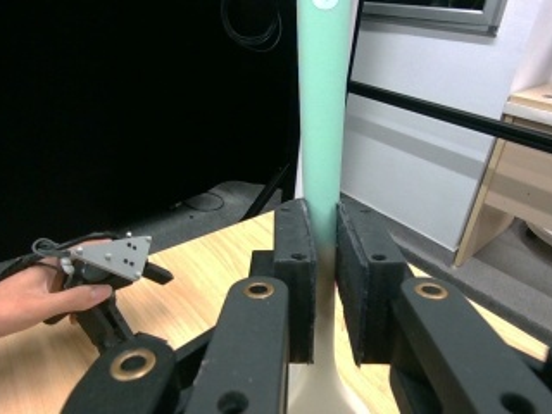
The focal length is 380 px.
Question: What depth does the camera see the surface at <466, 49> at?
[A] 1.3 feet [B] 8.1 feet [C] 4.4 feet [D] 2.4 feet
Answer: C

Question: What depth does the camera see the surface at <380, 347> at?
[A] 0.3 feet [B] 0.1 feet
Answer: A

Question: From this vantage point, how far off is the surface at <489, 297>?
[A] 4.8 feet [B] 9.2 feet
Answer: A

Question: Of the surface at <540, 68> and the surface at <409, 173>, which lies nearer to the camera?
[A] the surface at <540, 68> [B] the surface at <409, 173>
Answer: A

